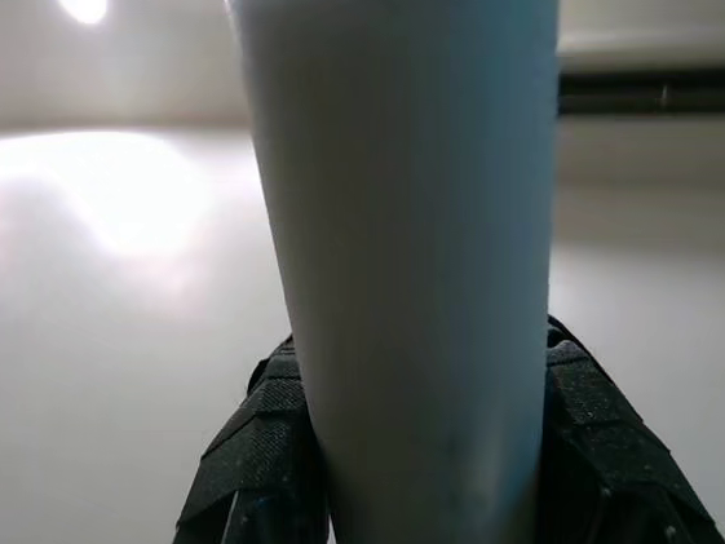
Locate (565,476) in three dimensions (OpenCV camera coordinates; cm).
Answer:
(2.4, 2.5, 6.2)

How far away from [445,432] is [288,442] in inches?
0.75

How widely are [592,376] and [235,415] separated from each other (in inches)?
1.89

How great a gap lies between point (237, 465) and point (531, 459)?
0.04 m

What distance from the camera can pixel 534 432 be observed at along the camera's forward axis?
0.209 ft

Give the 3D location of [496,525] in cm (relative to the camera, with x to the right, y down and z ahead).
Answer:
(1.7, 3.2, 6.5)

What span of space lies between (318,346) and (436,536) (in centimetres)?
2.9

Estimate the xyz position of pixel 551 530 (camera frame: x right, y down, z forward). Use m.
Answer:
(0.024, 0.033, 0.065)

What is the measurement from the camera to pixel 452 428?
6.0 cm

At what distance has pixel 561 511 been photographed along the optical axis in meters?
0.06

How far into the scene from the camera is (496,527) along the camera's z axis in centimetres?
6.5

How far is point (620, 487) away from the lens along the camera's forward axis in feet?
0.18

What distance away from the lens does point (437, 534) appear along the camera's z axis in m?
0.07

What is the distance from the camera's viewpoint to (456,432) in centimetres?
6.0

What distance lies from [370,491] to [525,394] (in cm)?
2.3

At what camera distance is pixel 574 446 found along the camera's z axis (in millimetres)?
60

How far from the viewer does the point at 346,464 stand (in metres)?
0.07
